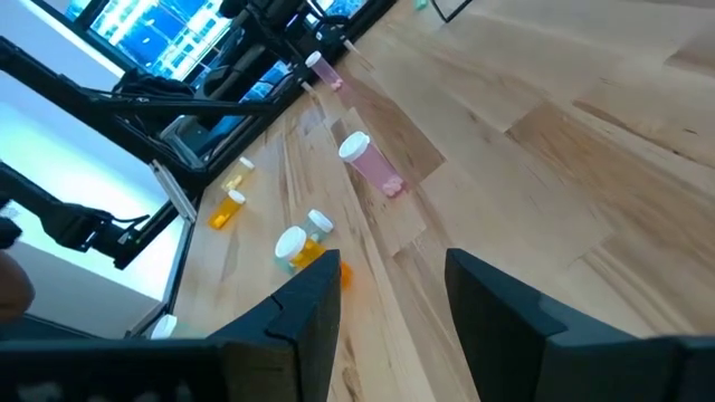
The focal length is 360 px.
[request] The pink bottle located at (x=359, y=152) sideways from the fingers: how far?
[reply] Left: 16 mm.
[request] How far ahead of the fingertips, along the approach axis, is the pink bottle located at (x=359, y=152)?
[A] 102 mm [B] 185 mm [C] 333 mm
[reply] B
